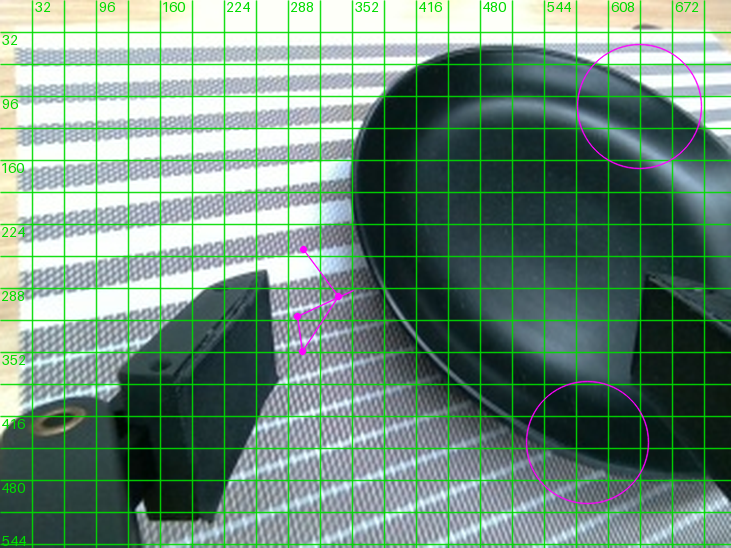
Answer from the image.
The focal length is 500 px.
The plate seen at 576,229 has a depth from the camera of 23 centimetres.
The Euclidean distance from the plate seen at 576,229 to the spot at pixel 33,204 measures 22 centimetres.
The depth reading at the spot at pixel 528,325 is 20 centimetres.
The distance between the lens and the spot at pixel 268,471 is 16 centimetres.
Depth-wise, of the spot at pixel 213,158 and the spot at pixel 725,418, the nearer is the spot at pixel 725,418.
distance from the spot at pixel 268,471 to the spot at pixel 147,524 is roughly 4 centimetres
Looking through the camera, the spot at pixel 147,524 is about 14 centimetres away.
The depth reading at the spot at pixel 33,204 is 19 centimetres.
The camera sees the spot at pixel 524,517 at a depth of 16 centimetres.
